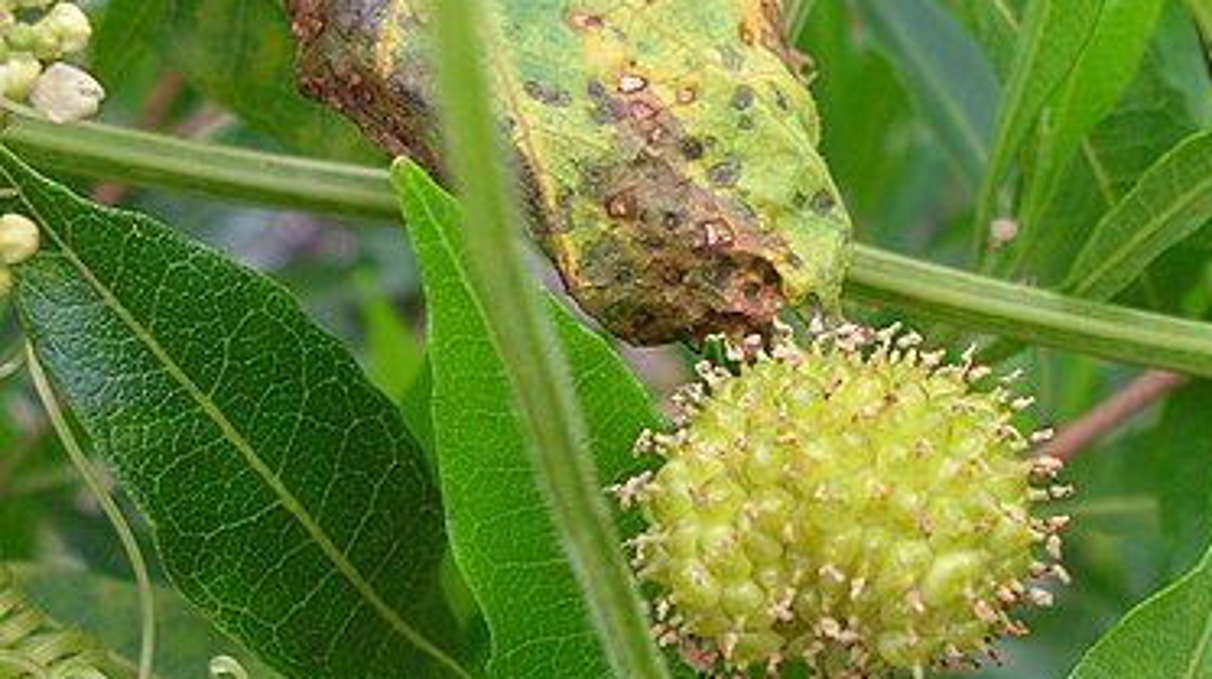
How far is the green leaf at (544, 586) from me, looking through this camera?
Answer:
22 cm
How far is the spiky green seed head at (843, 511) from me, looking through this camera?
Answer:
21 cm
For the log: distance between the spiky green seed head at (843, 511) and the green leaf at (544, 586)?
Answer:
2 cm
